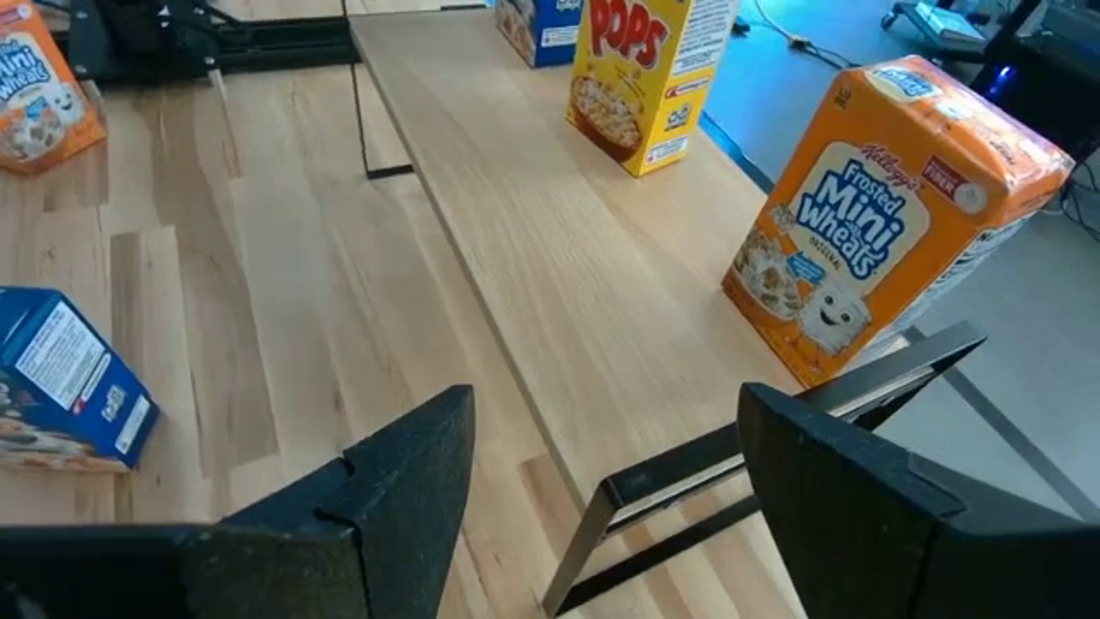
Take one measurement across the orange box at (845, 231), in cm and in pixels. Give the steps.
Physical size ≈ 12.4 cm
Edge pixels: (753, 320), (984, 99)
Apparent size = √((984 − 753)² + (320 − 99)²) = 320 px
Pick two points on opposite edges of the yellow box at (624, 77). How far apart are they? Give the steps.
Physical size ≈ 8.0 cm
Edge pixels: (574, 69), (707, 91)
Apparent size = √((707 − 574)² + (91 − 69)²) = 135 px
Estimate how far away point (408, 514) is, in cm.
7.3
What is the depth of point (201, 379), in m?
0.37
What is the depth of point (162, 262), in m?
0.43
